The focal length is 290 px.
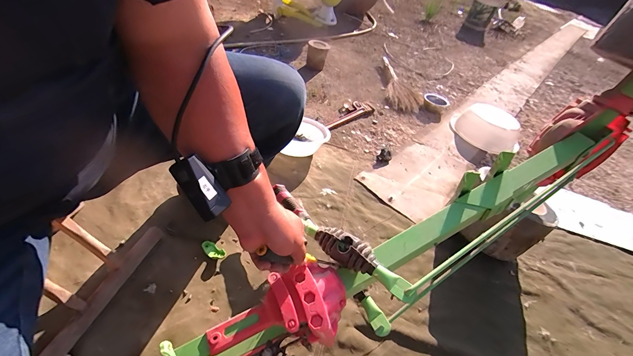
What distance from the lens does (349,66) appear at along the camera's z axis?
1.99 metres

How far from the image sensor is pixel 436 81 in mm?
1995

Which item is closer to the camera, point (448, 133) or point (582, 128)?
point (582, 128)

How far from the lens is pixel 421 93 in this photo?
1.71 metres

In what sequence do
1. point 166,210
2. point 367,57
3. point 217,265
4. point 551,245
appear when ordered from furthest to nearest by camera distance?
point 367,57 > point 551,245 > point 166,210 > point 217,265

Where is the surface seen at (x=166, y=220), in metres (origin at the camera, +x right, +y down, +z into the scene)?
(-0.399, 0.113, 0.758)

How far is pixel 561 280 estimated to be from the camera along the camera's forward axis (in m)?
0.83

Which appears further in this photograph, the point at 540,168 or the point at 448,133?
the point at 448,133

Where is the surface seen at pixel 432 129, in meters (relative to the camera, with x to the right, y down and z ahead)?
(0.579, -0.243, 1.428)

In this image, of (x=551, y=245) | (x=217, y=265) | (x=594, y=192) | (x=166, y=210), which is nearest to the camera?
(x=217, y=265)

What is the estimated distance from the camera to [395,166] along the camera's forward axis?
3.819ft

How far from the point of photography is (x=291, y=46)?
203.3cm

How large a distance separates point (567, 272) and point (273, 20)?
8.189 ft

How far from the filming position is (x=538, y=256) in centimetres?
88.7

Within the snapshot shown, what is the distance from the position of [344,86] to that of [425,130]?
53.9 centimetres

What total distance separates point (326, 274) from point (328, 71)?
1562mm

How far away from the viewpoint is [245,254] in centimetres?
74.4

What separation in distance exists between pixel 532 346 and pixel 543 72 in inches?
91.51

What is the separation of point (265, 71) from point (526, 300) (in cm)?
88.2

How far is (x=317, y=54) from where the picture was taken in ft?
6.10

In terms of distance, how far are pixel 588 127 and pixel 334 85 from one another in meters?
1.21

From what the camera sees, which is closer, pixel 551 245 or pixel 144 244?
pixel 144 244

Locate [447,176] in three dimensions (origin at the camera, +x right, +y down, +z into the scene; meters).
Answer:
(0.537, -0.004, 1.167)
